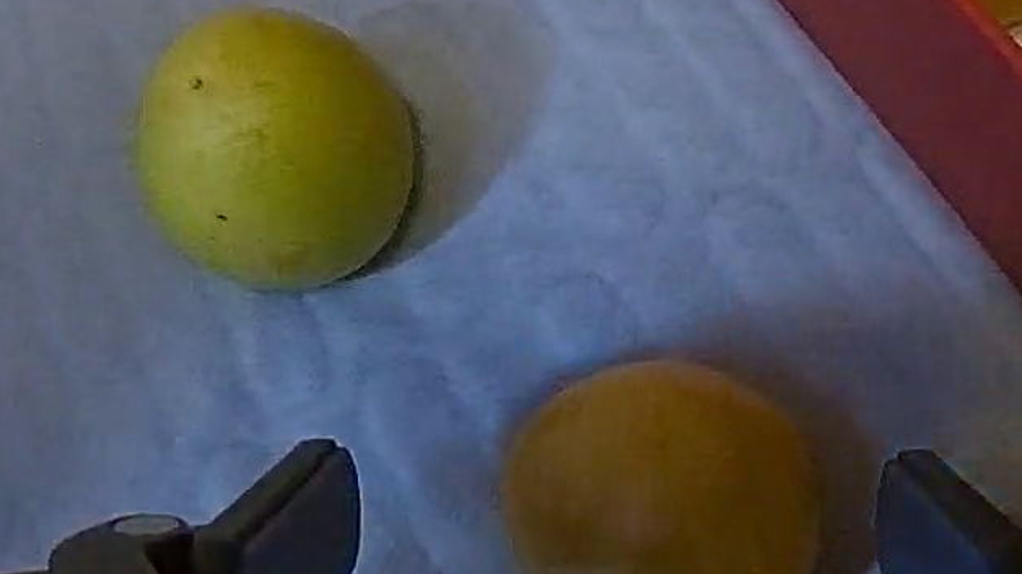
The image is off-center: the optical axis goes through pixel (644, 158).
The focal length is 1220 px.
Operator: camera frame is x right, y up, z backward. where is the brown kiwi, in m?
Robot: (0.004, -0.043, -0.149)
